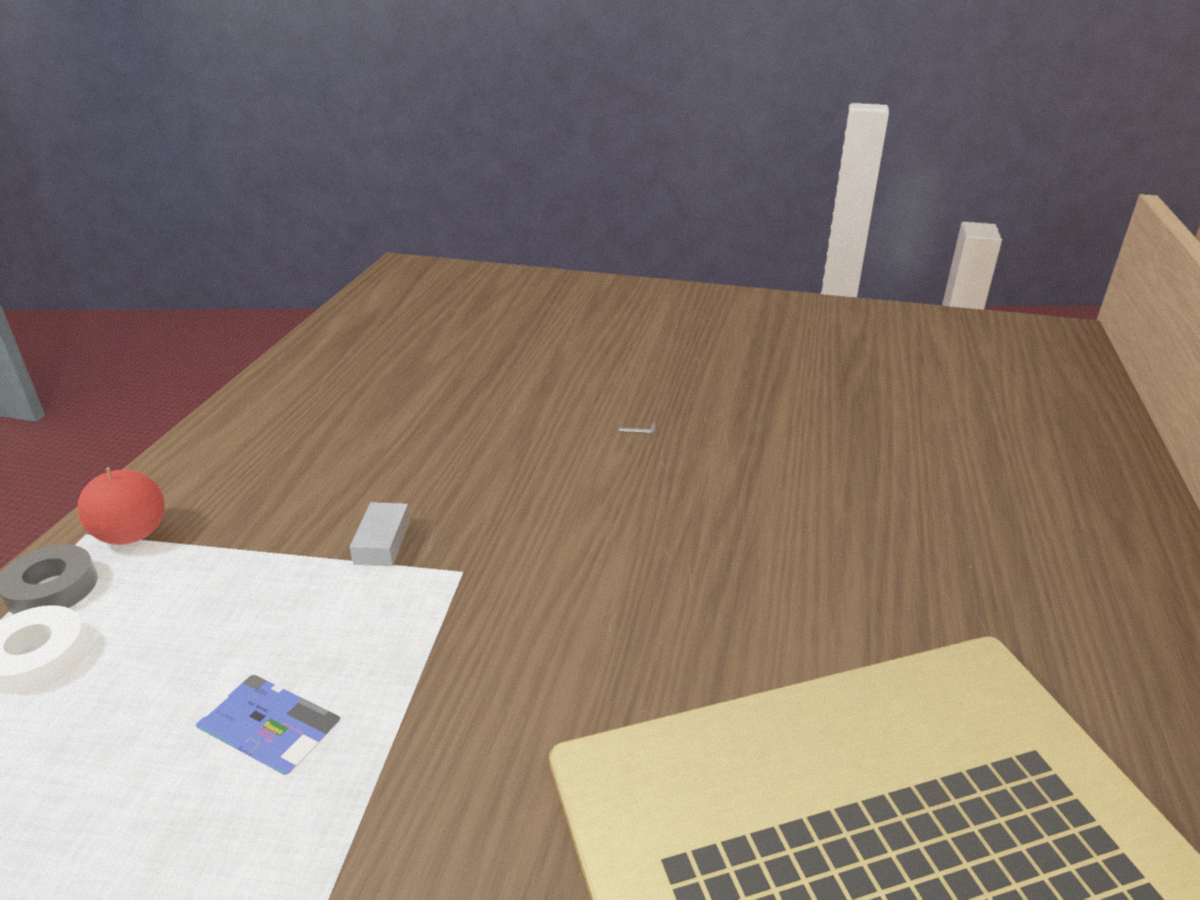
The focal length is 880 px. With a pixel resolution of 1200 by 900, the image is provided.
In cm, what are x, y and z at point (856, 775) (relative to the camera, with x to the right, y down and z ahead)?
(16.4, 20.9, 56.7)

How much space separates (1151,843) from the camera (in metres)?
0.528

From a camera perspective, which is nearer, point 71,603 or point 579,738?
point 579,738

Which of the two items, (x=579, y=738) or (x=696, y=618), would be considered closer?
(x=579, y=738)

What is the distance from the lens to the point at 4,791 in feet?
1.867

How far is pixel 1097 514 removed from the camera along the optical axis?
81.5 centimetres

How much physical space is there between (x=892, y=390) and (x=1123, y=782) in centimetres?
52.5

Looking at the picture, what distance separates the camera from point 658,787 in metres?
0.559

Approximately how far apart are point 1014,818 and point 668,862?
215mm

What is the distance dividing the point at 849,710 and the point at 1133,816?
0.175 metres

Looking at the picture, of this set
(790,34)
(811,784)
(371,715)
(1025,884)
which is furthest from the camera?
(790,34)

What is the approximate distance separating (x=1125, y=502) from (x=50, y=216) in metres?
3.111

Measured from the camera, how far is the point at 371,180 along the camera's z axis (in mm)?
2775

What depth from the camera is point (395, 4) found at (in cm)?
250.3

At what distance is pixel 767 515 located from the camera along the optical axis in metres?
0.813

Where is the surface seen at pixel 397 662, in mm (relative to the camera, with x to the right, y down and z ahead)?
(-152, 159, 662)

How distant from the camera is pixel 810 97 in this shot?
104.52 inches

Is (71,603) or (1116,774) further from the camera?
(71,603)

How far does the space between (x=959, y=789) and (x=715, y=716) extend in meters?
0.158

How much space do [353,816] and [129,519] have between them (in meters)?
0.353

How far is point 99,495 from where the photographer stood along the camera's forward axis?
0.740 meters

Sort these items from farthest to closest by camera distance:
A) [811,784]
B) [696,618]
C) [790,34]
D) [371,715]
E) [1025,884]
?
[790,34] → [696,618] → [371,715] → [811,784] → [1025,884]

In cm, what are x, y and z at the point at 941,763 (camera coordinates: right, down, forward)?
(22.2, 20.4, 57.4)
